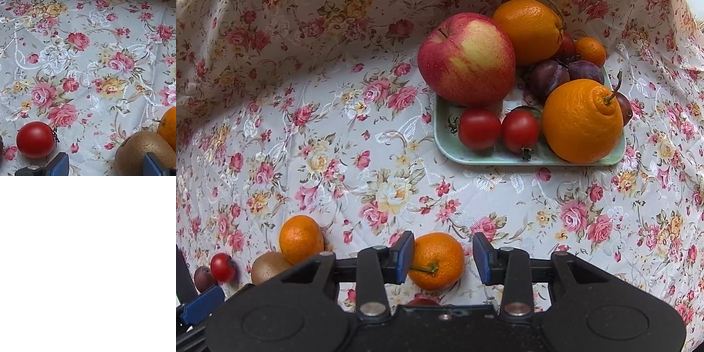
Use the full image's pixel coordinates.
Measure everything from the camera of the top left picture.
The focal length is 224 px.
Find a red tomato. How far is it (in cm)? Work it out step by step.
Location: (35, 139)
Edge pixels: (22, 126), (49, 154)
Size in the image = sqrt((49 - 22)^2 + (154 - 126)^2) = 39 px
Real size: about 3.4 cm
Distance from the camera = focal length * real size / size in the image = 224 * 3.4 / 39 = 19.5 cm
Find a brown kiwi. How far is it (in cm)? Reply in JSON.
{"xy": [136, 159], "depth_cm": 16.7}
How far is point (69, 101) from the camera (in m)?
0.223
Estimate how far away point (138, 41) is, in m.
0.253
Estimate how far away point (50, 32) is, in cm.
24.9
